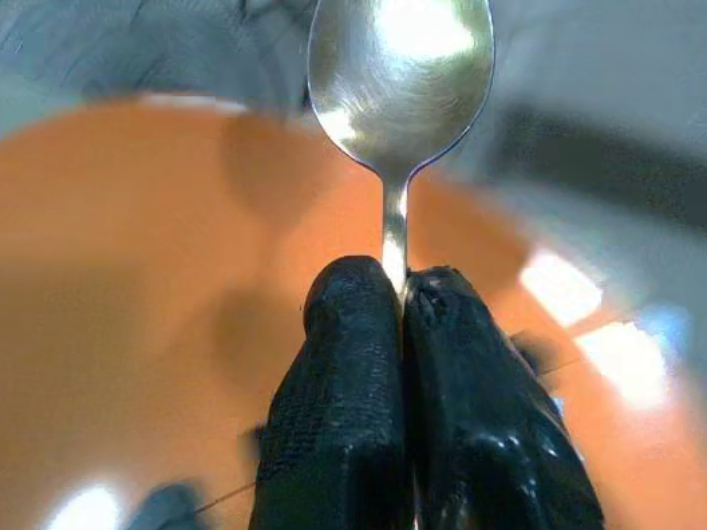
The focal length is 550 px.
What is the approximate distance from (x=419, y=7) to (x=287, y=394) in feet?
0.295

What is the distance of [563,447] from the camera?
0.063 metres

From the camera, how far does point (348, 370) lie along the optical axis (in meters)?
0.065

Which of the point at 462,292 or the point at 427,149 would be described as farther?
the point at 427,149

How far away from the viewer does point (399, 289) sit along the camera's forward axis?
0.103m

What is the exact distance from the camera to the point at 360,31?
0.119 m

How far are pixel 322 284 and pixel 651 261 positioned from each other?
0.985 m

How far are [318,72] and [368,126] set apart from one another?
0.017m

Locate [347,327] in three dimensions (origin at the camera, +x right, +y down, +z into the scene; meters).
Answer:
(-0.001, 0.008, 0.072)

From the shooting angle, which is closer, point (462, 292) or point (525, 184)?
point (462, 292)

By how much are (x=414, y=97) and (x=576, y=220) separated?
922mm

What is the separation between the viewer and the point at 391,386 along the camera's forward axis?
0.065 meters

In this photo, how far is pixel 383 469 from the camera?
0.059 metres

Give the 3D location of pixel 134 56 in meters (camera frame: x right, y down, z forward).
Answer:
(-0.261, -0.248, 0.638)

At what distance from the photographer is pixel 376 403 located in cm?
6.2

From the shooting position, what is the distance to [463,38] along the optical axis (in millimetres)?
118
